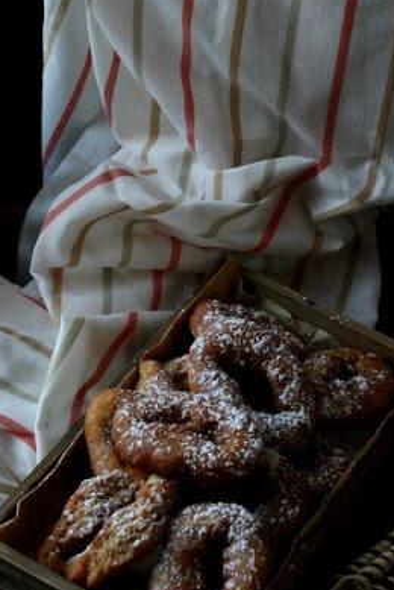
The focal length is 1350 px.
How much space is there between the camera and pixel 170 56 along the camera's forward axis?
0.94m

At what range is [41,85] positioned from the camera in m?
1.21

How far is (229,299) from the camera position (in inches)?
37.6

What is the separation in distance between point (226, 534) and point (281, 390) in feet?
0.38

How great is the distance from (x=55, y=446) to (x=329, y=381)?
0.59ft

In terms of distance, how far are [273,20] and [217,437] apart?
30 cm

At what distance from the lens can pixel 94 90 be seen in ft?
3.44

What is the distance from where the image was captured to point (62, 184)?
1081 mm

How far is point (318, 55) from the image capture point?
3.05 ft

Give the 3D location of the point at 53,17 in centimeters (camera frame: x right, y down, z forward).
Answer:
(-11, -21, 101)

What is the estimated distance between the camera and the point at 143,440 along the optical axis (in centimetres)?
79

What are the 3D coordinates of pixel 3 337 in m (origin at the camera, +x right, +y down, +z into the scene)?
(-0.14, 0.03, 0.97)

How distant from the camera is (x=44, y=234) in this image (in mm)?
966

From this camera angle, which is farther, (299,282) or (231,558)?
(299,282)

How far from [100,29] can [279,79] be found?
0.43 ft

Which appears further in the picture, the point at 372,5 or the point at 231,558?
the point at 372,5

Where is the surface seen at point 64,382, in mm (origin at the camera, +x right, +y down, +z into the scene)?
(-89, 59, 907)

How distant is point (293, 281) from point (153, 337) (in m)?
0.14

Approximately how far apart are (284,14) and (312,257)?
19 cm

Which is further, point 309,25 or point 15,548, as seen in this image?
point 309,25

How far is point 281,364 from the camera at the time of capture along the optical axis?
0.86m
